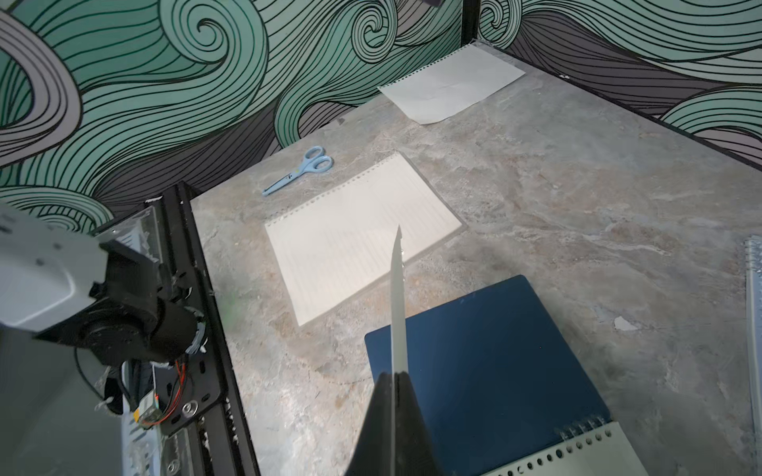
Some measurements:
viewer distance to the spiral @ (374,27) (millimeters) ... 548
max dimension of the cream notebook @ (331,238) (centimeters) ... 25.6
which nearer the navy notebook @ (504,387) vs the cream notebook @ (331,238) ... navy notebook
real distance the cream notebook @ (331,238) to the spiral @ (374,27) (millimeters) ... 431
